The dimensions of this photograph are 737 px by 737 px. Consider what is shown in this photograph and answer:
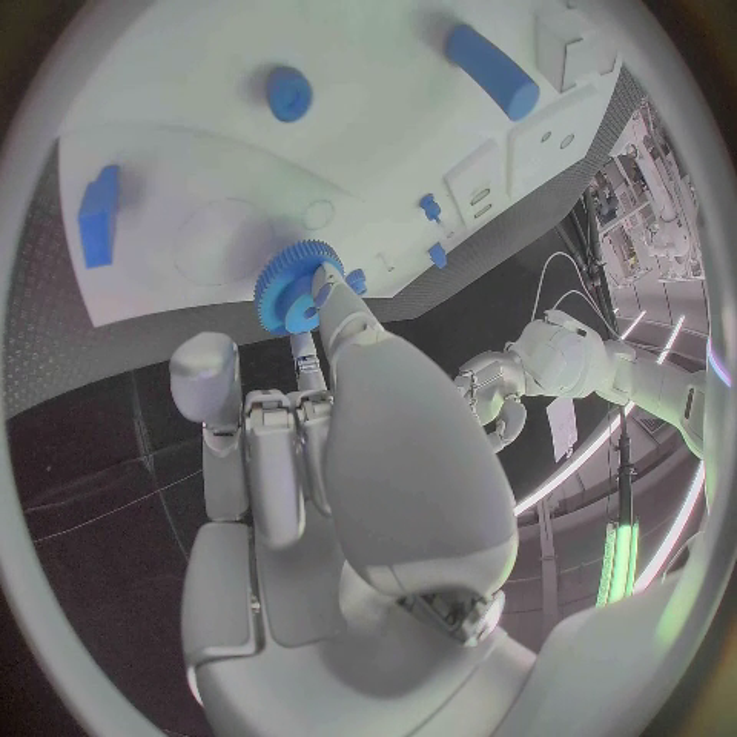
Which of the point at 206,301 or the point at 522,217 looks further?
the point at 522,217

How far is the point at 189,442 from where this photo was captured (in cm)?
51.4

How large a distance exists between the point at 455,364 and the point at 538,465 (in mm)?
705

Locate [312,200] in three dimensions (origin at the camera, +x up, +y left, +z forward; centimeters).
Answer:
(8.2, 3.0, 10.9)

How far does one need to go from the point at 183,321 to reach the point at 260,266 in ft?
0.262

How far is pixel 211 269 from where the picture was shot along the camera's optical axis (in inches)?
4.31

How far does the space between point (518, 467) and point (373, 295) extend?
45.09 inches

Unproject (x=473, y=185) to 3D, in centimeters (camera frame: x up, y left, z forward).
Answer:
(13.3, -10.2, 14.4)

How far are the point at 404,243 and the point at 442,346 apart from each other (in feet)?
2.769

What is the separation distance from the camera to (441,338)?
0.976 metres

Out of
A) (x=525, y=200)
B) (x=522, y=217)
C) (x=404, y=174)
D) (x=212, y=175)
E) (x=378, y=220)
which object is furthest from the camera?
(x=522, y=217)

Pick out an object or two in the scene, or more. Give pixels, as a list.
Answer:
- blue block (99, 215)
- blue knob (289, 92)
- blue gear (289, 286)
- blue cylinder (492, 69)

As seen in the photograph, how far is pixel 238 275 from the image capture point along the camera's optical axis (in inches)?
5.18

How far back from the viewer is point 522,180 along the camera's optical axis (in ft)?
0.520

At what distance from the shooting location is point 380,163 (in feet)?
0.318

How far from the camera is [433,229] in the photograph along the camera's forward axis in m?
0.212

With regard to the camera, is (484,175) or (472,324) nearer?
(484,175)

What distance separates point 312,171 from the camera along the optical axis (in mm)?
81
